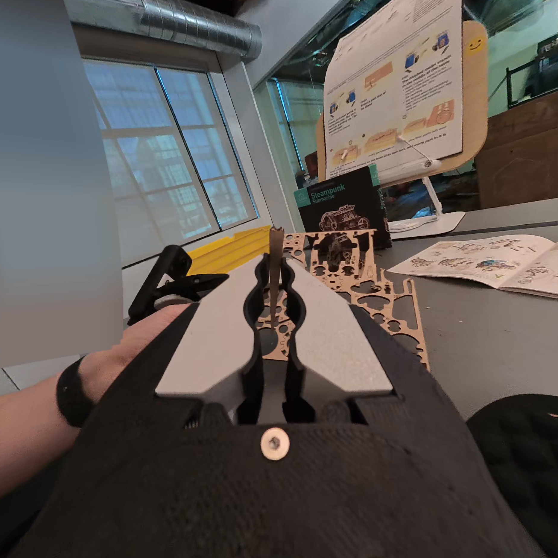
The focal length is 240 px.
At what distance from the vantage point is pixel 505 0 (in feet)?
12.67

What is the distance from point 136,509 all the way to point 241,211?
3.85 metres

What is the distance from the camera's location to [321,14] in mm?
2403

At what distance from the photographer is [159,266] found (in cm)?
32.3

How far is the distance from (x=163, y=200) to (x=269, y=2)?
8.290 feet

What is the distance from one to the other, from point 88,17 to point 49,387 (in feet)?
9.93

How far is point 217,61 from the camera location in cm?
329.2

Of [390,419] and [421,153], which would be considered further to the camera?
[421,153]

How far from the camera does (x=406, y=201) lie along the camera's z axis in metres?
4.60

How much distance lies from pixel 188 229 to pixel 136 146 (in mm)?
1068

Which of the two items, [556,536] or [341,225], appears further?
[341,225]

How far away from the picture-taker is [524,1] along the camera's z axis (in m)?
3.78

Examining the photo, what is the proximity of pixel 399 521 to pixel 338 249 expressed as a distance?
38.9 centimetres

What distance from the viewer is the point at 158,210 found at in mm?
2909

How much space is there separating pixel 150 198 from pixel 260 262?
128.46 inches

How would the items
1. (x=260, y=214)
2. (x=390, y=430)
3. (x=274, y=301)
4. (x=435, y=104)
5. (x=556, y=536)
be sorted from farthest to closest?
(x=260, y=214), (x=435, y=104), (x=274, y=301), (x=556, y=536), (x=390, y=430)

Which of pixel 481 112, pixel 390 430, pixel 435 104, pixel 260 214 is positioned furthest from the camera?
pixel 260 214

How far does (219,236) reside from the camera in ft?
11.05

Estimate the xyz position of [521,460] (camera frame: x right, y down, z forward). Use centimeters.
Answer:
(11.5, 8.5, 11.5)

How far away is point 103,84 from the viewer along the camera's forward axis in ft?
8.28

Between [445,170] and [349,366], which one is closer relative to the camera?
[349,366]

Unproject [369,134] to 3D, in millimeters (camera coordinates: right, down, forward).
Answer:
(199, -316, 522)

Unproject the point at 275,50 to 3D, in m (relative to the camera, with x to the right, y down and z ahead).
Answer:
(-0.045, -2.745, 2.849)
